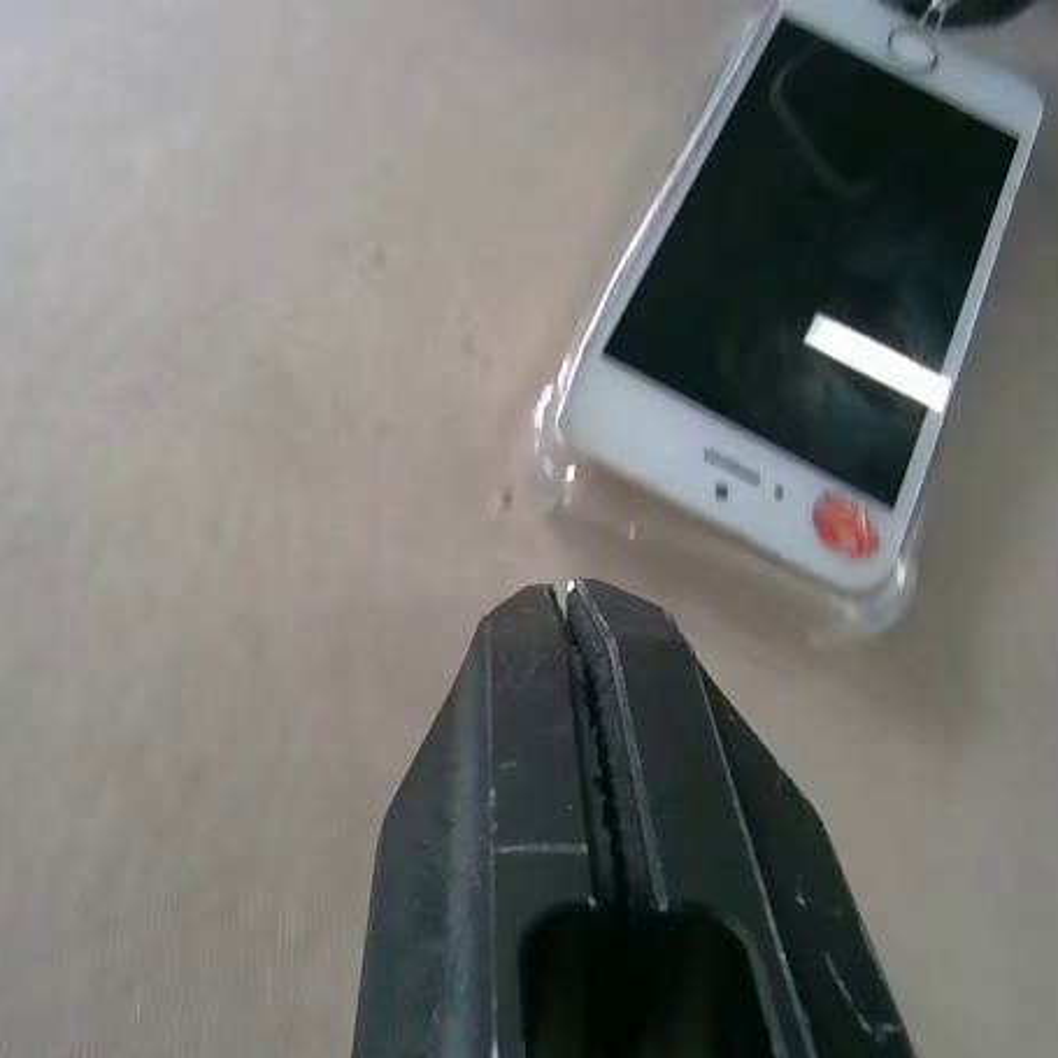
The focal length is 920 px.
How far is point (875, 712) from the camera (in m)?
0.130
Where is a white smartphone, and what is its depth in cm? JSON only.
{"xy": [761, 370], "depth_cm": 13.7}
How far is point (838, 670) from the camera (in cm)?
13.2
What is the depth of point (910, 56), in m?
0.172
